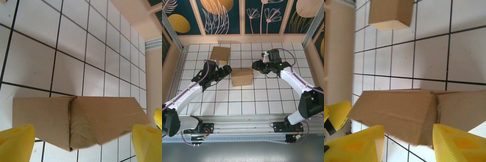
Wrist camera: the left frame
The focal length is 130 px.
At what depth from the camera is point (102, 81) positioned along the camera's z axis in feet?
1.44

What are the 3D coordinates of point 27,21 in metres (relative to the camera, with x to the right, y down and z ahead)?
(-0.109, -0.121, 0.269)

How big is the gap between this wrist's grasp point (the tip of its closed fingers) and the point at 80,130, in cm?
3.2

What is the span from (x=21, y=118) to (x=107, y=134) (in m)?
0.14

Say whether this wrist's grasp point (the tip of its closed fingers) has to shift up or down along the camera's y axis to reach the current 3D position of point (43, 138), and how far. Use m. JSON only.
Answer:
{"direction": "down", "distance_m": 0.034}

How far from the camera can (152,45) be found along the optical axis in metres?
0.78

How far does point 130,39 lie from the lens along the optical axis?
2.096ft

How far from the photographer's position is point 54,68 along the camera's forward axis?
30.6cm

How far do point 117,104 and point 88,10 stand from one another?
352mm

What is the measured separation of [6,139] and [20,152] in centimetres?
1.2

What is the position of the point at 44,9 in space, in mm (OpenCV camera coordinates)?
(-83, -162, 301)

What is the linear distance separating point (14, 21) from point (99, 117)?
0.777 ft

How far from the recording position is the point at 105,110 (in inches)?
5.99

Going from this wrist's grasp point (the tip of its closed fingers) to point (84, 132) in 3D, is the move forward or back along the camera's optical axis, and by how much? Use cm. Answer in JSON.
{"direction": "forward", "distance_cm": 2.7}

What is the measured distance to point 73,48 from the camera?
14.01 inches

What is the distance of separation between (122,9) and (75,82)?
1.396ft

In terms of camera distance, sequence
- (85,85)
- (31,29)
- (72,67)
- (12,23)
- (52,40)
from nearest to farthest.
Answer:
(12,23), (31,29), (52,40), (72,67), (85,85)

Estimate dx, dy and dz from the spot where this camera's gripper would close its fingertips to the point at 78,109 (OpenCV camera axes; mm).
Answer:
(-3, -7, 37)

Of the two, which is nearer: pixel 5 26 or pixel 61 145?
pixel 61 145

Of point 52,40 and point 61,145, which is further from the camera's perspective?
point 52,40

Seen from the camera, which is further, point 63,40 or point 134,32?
point 134,32

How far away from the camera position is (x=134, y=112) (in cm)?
19.6

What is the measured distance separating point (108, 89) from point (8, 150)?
41.4cm

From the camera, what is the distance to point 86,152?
0.35 metres

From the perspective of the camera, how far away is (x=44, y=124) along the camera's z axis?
0.524 feet

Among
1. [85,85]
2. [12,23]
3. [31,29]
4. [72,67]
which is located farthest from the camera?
[85,85]

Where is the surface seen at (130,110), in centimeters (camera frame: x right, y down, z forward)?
(7.2, 4.3, 19.2)
